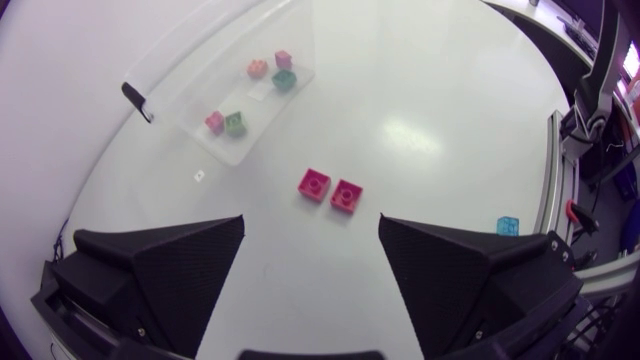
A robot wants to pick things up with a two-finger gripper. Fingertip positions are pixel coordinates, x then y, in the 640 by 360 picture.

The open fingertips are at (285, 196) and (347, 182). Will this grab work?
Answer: No

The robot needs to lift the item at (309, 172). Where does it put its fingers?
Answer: [[302, 210], [327, 166]]

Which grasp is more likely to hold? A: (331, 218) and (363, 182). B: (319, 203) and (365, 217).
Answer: A

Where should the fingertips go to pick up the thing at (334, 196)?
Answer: [[337, 216], [354, 182]]

